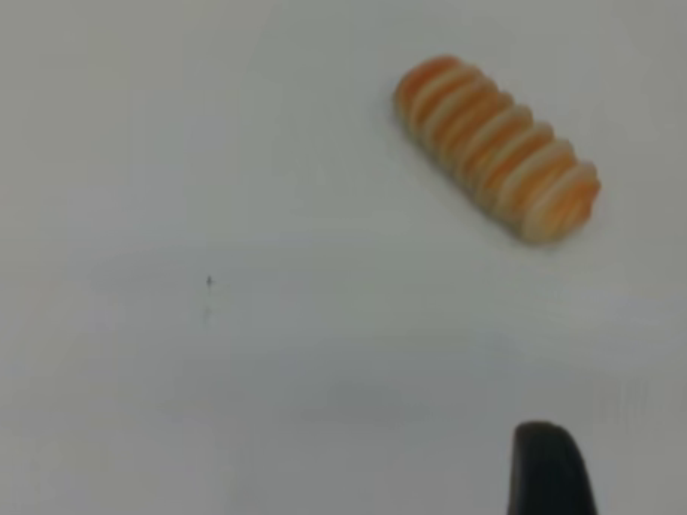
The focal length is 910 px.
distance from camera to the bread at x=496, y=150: 53 centimetres.
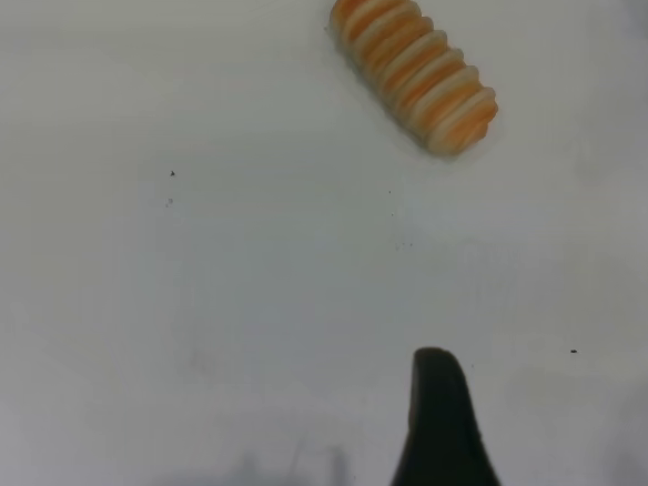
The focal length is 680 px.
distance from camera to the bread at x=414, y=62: 47 centimetres.
